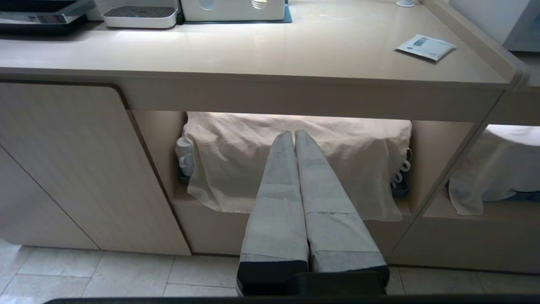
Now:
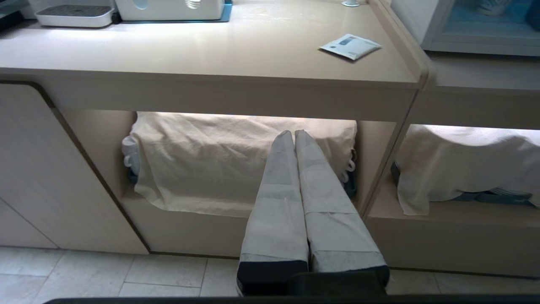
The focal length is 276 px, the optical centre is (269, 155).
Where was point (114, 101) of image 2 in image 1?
[192, 102]
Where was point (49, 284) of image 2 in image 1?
[92, 286]
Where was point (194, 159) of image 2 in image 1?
[249, 160]
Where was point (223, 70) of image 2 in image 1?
[310, 71]
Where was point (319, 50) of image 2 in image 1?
[395, 50]
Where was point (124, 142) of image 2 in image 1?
[179, 143]
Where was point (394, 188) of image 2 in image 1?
[446, 188]
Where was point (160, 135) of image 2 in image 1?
[214, 136]
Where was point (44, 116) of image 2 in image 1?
[118, 118]
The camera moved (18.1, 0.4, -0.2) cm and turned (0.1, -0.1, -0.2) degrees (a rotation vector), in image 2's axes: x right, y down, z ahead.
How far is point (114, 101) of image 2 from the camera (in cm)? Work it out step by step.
Match in image 1: (192, 102)
Lens distortion: small
Without the rotation = (192, 102) rotated by (-0.1, 0.1, 0.2) degrees = (193, 102)
Parallax in x = 193 - 114 = 79 px
Pixels from centre = 193 - 269 = -76 px
Depth = (focal length * move right - pixels from centre * move ahead) / parallax = (276 * 18.1 - (-76) * (-0.2)) / 79 = (4995.6 - 15.2) / 79 = 4980.4 / 79 = 63.0 cm
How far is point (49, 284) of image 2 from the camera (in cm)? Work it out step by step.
Match in image 1: (92, 286)
Lens distortion: small
Without the rotation = (92, 286) rotated by (-0.1, 0.1, 0.2) degrees = (92, 286)
Parallax in x = 92 - 49 = 43 px
Pixels from centre = 92 - 269 = -177 px
Depth = (focal length * move right - pixels from centre * move ahead) / parallax = (276 * 18.1 - (-177) * (-0.2)) / 43 = (4995.6 - 35.4) / 43 = 4960.2 / 43 = 115.4 cm
